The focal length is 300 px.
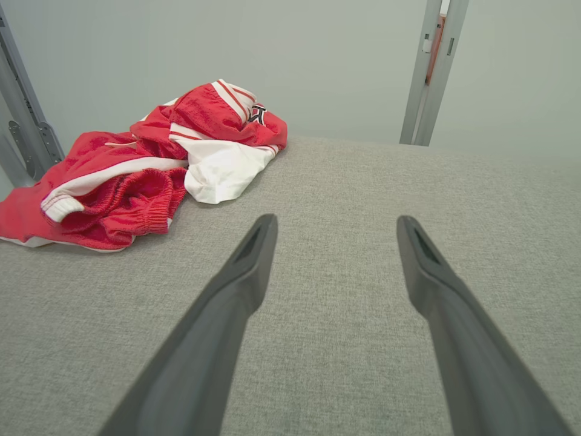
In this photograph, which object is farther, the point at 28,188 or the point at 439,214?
the point at 28,188

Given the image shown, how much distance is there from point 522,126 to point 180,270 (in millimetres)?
830

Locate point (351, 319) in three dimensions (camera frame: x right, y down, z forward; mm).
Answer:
(42, 69, 198)

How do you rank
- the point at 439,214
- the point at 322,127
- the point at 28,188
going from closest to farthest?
the point at 439,214
the point at 28,188
the point at 322,127

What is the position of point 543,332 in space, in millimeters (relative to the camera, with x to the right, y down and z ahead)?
(173, 79, 180)

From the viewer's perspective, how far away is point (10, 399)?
0.579ft

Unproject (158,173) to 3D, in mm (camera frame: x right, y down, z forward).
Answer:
(-119, -41, 281)

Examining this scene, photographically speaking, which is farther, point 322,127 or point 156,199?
point 322,127

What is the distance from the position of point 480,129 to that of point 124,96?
92.1 cm

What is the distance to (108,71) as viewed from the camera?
0.769 meters

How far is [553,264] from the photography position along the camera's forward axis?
0.727 feet

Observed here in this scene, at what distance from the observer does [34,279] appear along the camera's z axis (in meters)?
0.242

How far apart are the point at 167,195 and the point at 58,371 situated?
14.3 centimetres

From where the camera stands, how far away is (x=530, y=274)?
0.706ft

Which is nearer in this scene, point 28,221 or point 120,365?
point 120,365

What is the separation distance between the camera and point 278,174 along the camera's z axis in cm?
34.7

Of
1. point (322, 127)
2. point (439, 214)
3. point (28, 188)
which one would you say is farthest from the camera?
point (322, 127)

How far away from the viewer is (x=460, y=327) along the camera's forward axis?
0.061 m

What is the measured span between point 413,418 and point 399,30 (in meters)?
0.710

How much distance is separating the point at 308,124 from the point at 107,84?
52.6 centimetres

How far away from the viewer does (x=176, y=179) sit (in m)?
0.317

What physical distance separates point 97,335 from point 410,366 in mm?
199

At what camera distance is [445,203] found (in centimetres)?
29.1
